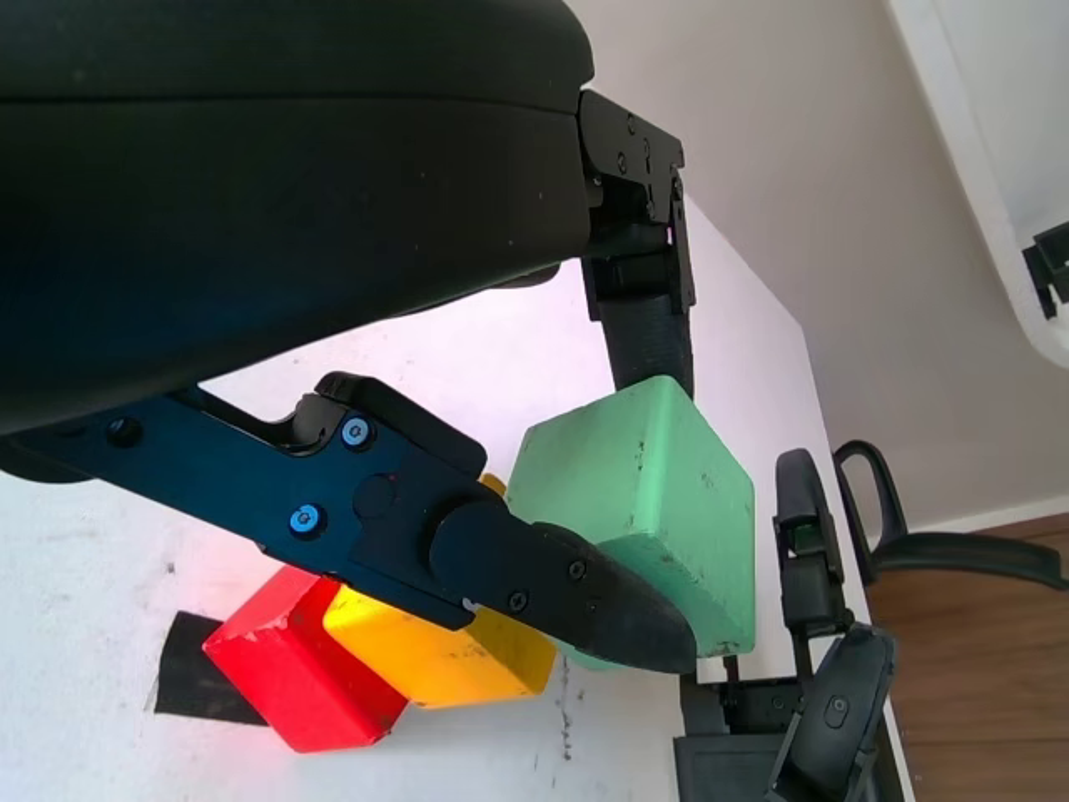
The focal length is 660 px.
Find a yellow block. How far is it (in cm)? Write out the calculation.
Position in the image: (391, 642)
Edge pixels: (336, 640), (549, 671)
Apparent span = sqrt((549 - 336)**2 + (671 - 640)**2) = 215 px
Actual span ~ 5.6 cm
Depth = focal length * actual span / apparent span = 660 * 5.6 / 215 = 17.2 cm
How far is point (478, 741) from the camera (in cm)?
25.9
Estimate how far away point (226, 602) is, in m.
0.204
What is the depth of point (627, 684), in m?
0.346
